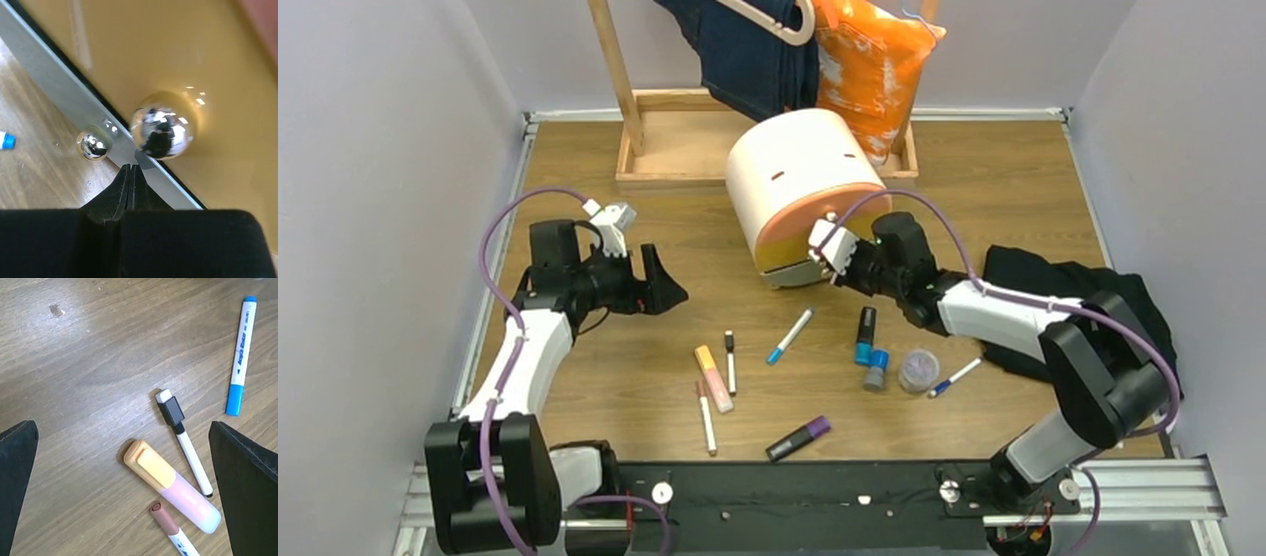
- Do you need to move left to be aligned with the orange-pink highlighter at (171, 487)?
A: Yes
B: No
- B
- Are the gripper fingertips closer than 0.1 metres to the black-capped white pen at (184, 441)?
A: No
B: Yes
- A
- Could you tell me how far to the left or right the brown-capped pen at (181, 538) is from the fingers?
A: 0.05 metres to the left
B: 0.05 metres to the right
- B
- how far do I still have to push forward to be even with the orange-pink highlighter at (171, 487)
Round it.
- 0.03 metres
